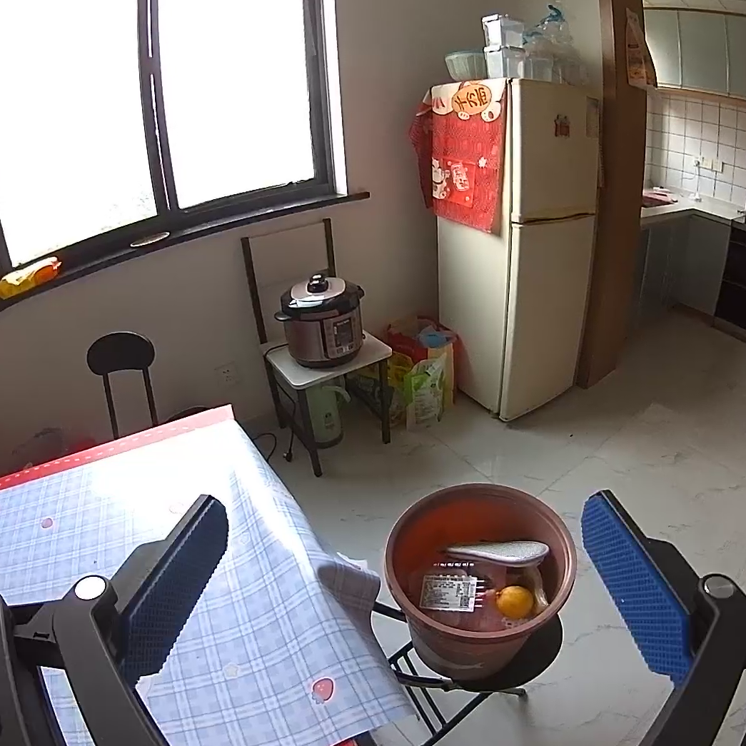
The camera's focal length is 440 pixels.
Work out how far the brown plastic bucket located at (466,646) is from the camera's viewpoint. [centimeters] Approximately 46.1 centimeters.
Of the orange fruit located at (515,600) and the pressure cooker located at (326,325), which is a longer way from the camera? The pressure cooker.
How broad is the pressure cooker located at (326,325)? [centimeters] Approximately 28.7 centimeters.
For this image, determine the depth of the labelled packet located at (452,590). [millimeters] Approximately 557 millimeters.
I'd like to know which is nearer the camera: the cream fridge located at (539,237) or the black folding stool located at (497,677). The black folding stool.
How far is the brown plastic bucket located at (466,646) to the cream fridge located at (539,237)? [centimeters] Approximately 137.8 centimeters.
